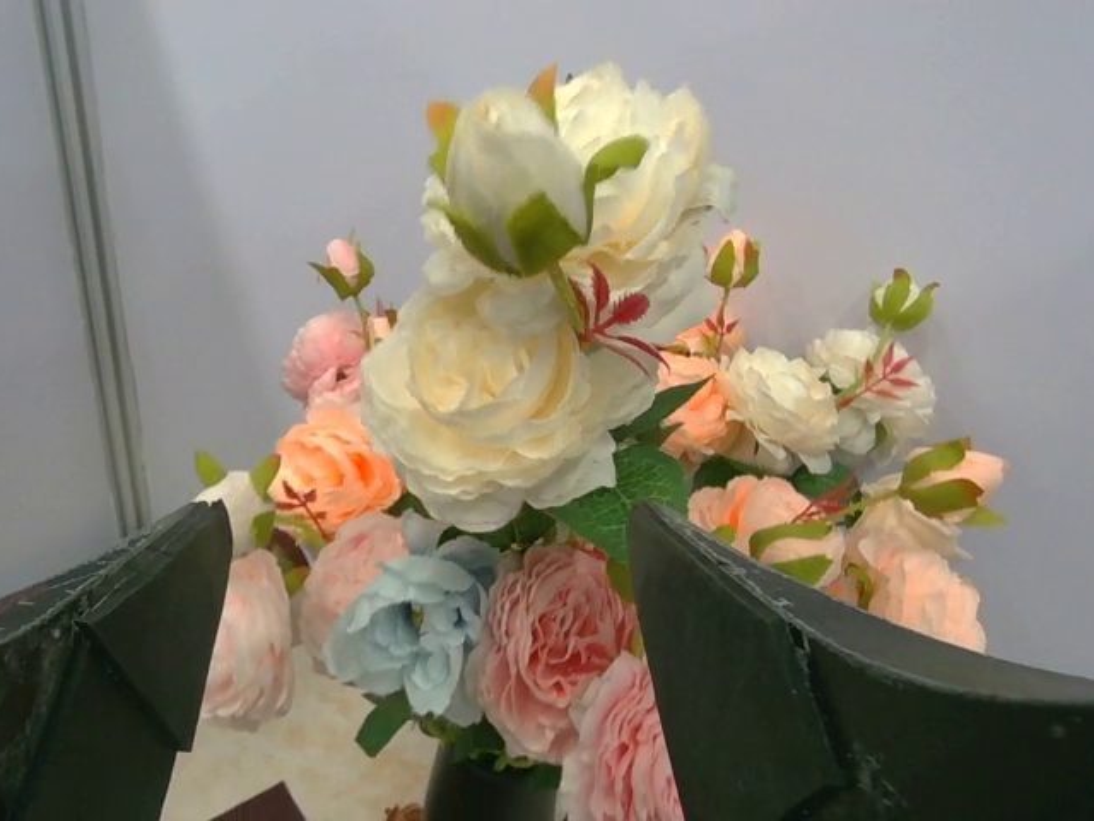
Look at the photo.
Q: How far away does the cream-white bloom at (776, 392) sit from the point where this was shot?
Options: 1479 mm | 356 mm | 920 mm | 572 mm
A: 356 mm
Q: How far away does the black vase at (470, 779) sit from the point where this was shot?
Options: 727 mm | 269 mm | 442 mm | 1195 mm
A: 442 mm
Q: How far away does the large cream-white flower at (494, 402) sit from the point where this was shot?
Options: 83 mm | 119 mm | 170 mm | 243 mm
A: 170 mm
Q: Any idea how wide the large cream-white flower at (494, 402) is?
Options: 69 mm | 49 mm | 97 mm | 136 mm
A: 69 mm
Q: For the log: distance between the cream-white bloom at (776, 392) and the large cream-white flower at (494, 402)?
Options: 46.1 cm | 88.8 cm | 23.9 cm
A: 23.9 cm
